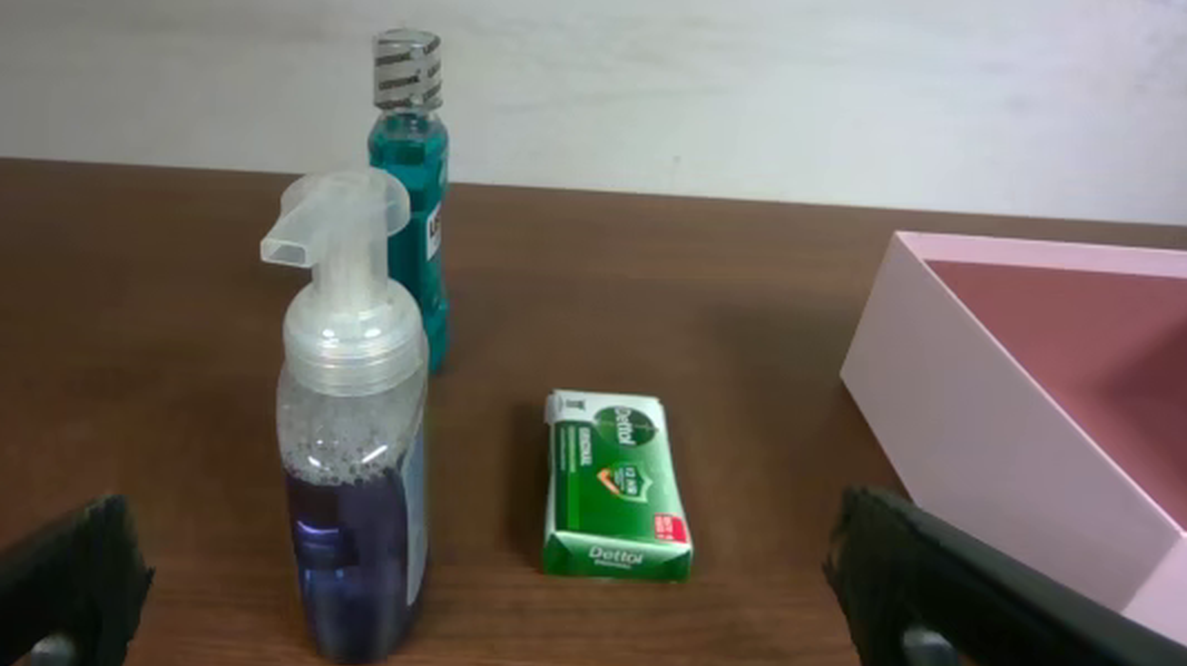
- If the green Dettol soap were picked up and set down at the bottle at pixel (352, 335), which way would it have moved across the image: left or right?
- Left.
- Against the bottle, is the green Dettol soap down or up in the picture?
- Down.
- Does the green Dettol soap measure wider than 0.08 metres?
- No.
